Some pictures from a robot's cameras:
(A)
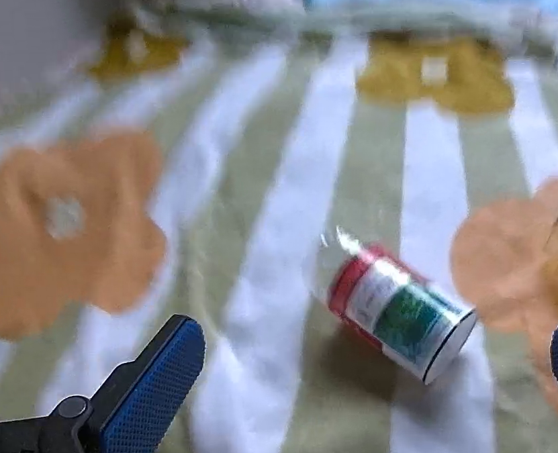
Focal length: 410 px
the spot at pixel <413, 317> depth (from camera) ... 24.3 centimeters.
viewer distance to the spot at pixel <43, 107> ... 54.2 centimeters.
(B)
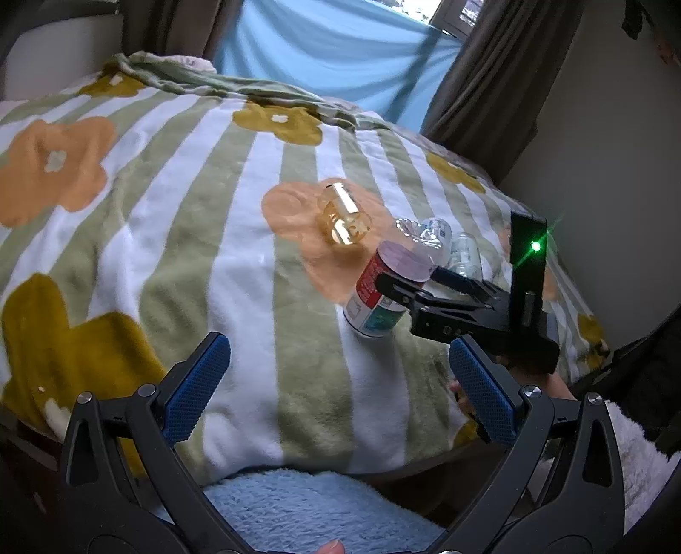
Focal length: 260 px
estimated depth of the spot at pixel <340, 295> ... 31.2 centimeters.
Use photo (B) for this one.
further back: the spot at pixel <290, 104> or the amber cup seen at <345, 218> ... The spot at pixel <290, 104>.
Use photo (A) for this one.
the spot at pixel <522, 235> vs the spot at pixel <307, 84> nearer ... The spot at pixel <522, 235>.
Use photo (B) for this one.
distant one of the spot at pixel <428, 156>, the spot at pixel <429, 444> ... The spot at pixel <428, 156>.
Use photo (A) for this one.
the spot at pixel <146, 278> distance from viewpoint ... 37.5 centimeters.
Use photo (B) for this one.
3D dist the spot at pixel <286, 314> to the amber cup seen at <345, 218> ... 17.1 centimeters.
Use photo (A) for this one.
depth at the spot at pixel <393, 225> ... 38.2 centimeters.
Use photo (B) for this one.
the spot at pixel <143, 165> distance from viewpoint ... 32.1 centimeters.
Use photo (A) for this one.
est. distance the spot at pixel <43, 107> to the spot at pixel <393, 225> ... 53.2 centimeters.
